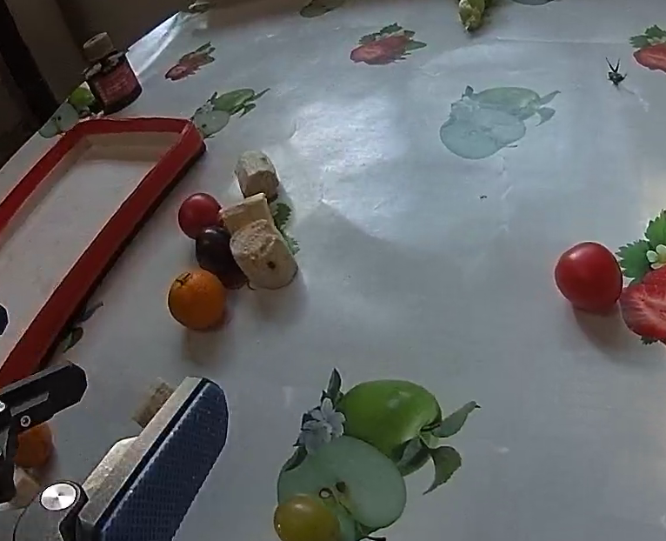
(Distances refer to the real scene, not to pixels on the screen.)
**Next, the distance between point x=208, y=136 and point x=16, y=267.**
22.0 cm

**Give me the range from the camera to point x=459, y=265.**
28.3 cm

**What's nearer the camera in this picture, point x=537, y=101 or point x=267, y=26?**
point x=537, y=101

**Q: distance between point x=459, y=265 and point x=267, y=26?**
47.5 cm

**If you stretched a string from point x=104, y=390 straight to point x=537, y=101, how long would it be?**
35.7 cm

**Tell me how far into the scene point x=208, y=136 sits, measured from the camera.**
46.8 cm

**Given 10 cm, is point x=33, y=442 nearer the camera than that?**
no

**What depth would a depth sensor at the camera report for point x=16, y=267?**
43.4 cm

